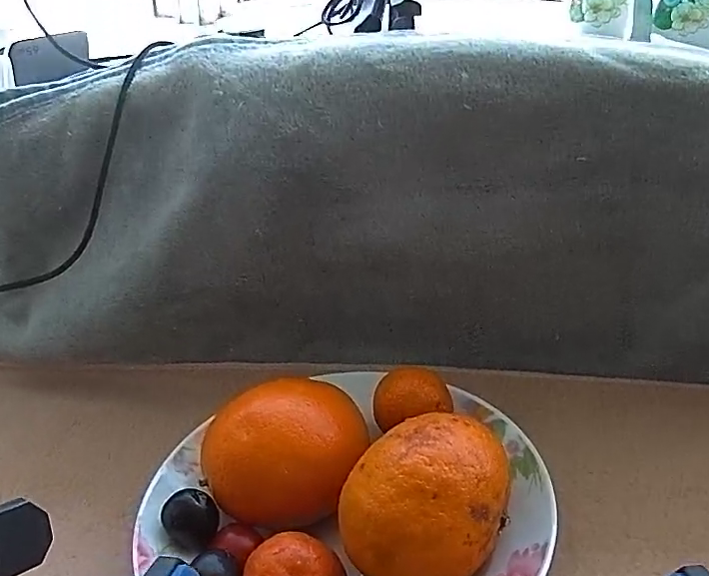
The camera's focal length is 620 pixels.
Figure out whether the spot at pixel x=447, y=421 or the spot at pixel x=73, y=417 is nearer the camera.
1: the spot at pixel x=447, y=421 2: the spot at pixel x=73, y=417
1

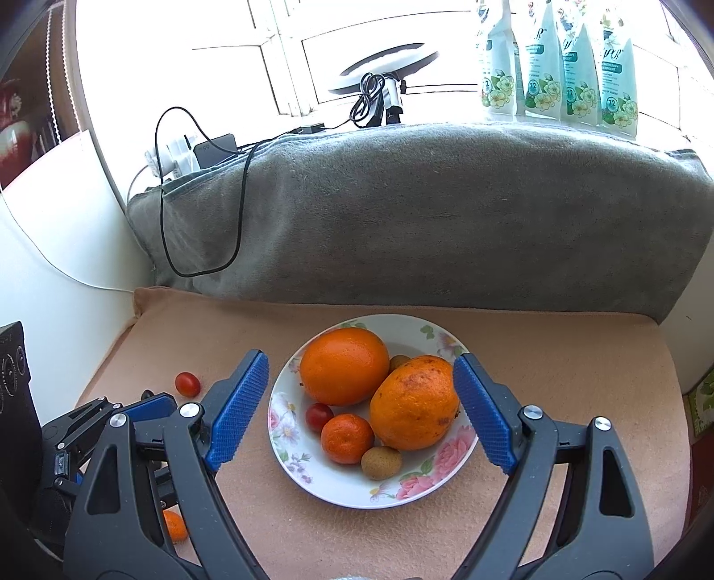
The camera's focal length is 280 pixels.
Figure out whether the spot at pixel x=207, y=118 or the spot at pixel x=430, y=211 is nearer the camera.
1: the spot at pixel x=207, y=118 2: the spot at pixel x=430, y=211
2

